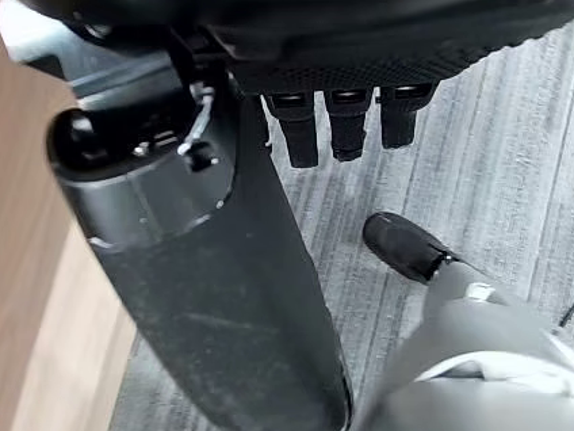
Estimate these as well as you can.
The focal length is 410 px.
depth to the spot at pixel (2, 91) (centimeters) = 58.1
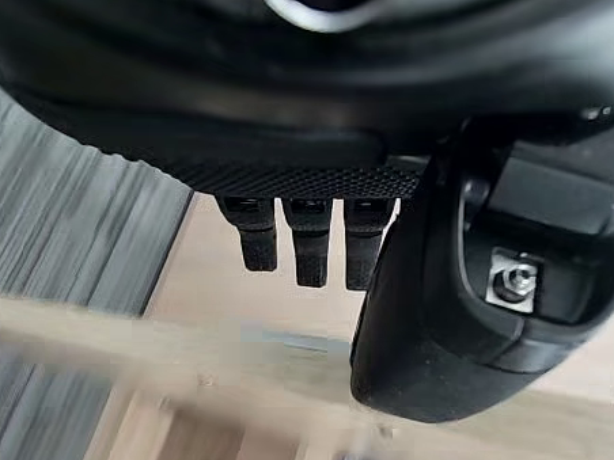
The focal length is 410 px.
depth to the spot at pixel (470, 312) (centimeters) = 5.9
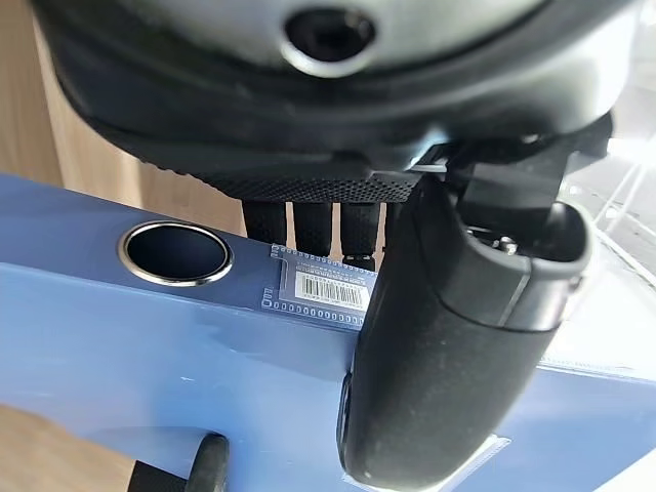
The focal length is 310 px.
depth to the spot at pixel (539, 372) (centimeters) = 13.5
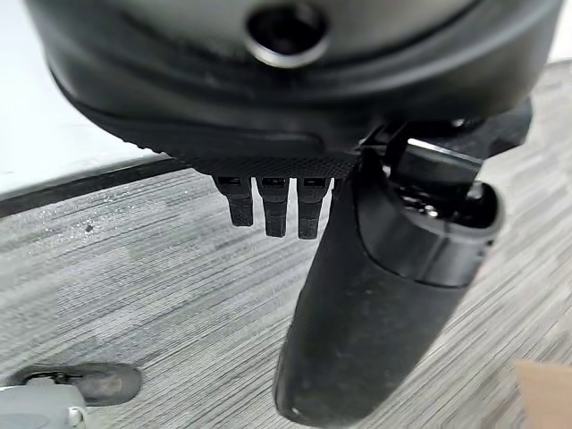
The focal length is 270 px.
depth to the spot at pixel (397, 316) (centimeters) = 7.1
